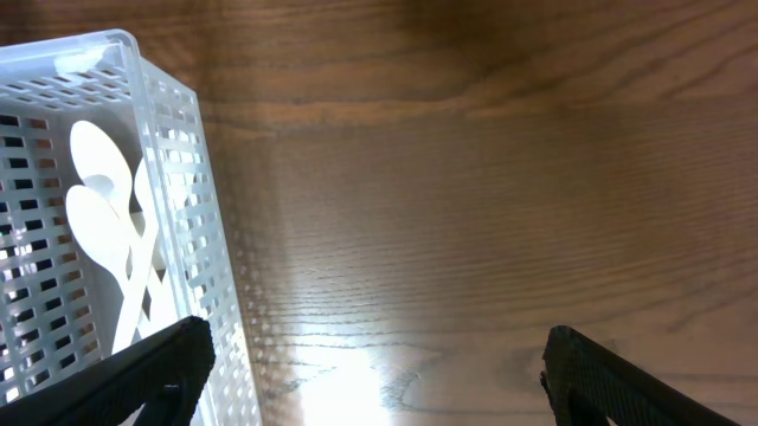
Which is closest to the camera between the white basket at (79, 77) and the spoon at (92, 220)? the white basket
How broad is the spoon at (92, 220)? 32 mm
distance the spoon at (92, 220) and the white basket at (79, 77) 103 mm
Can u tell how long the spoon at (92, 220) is 81 mm
